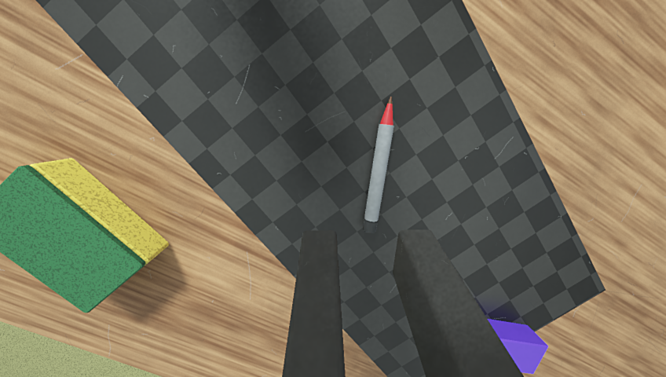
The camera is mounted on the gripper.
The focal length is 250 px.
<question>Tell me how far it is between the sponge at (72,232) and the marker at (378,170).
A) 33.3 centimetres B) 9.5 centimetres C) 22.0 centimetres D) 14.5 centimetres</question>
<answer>C</answer>
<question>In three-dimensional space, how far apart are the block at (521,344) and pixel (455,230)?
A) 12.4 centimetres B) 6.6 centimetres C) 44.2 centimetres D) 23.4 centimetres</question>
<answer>A</answer>
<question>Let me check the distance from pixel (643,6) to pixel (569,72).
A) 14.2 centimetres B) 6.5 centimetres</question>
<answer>B</answer>
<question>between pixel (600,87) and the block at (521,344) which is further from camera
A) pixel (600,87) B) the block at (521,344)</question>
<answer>B</answer>
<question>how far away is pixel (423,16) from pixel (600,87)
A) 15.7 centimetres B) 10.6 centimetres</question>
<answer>A</answer>
